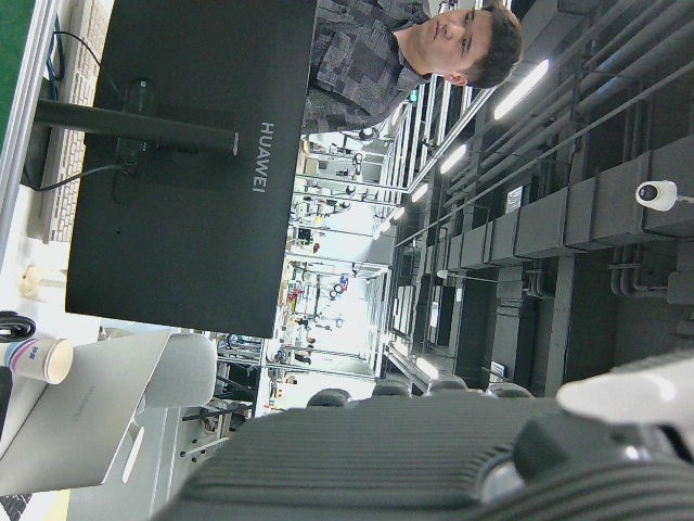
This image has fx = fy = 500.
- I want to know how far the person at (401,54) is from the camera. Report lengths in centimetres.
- 126.2 centimeters
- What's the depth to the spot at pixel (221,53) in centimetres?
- 74.0 centimeters
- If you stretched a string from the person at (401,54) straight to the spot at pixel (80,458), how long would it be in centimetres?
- 110.3 centimeters
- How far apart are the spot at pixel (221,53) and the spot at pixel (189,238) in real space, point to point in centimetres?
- 27.6 centimeters
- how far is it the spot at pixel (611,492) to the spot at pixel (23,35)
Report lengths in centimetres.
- 47.7 centimeters
